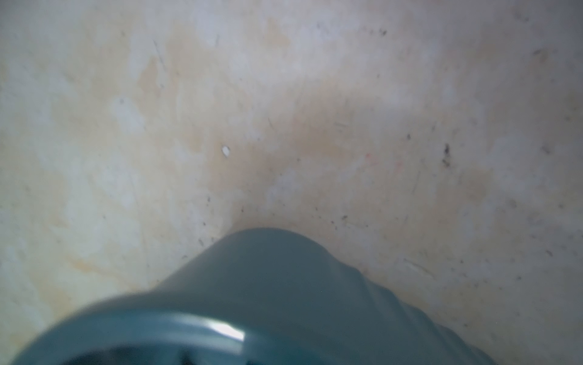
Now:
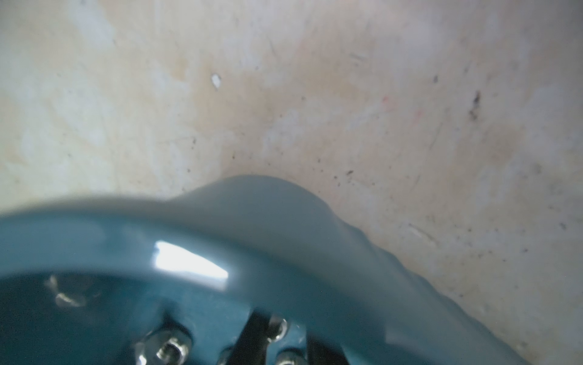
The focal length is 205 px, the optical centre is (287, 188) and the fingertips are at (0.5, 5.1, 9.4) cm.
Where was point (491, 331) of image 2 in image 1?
[500, 361]
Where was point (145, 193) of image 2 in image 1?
[167, 245]
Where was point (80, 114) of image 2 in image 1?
[114, 184]
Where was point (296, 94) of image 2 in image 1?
[292, 157]
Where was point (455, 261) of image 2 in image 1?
[454, 291]
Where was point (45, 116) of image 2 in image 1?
[86, 188]
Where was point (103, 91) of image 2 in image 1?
[134, 165]
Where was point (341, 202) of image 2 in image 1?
[339, 243]
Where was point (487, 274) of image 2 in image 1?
[487, 303]
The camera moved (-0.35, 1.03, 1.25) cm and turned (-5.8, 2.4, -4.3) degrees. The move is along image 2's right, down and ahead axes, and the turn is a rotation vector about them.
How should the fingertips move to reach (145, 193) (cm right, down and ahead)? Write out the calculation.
Match in image 1: (167, 245)
Lens distortion: small, but non-square pixels can throw off triangulation
Estimated depth ≈ 9.5 cm
Right of the camera = (x − centre x) × depth ÷ focal length = (145 − 287) × 9.5 ÷ 205 = -6.6 cm
Down from the camera = (y − centre y) × depth ÷ focal length = (193 − 188) × 9.5 ÷ 205 = 0.2 cm
Offset = (right, down, depth) − fingertips = (-6.6, 0.2, 9.5) − (0.5, 5.1, 9.4) = (-7.1, -4.9, 0.1) cm
Between the fingers? no
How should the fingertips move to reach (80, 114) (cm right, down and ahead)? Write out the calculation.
Match in image 1: (114, 184)
Lens distortion: small, but non-square pixels can throw off triangulation
Estimated depth ≈ 8.7 cm
Right of the camera ≈ -8.9 cm
Down from the camera ≈ -3.0 cm
Offset = (right, down, depth) − fingertips = (-8.9, -3.0, 8.7) − (0.5, 5.1, 9.4) = (-9.4, -8.1, -0.7) cm
Between the fingers? no
